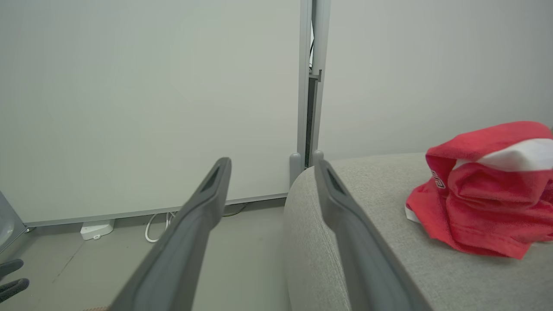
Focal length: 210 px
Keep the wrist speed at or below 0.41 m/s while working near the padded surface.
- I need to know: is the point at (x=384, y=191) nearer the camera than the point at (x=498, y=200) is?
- No.
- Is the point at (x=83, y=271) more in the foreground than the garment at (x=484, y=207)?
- No.
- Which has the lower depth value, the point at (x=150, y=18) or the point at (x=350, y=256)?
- In the depth comparison of the point at (x=150, y=18) and the point at (x=350, y=256), the closer one is the point at (x=350, y=256).
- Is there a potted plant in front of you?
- No, there isn't.
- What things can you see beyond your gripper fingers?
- Red and white cloth, grey padded surface, white panels, metal posts, white cable, white box on the floor
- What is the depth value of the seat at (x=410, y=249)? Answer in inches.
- By my estimate, the seat at (x=410, y=249) is 9.0 inches from the camera.
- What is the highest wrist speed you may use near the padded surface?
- The highest wrist speed allowed there is 0.41 m/s.
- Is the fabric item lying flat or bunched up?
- It is bunched up in a loose heap.
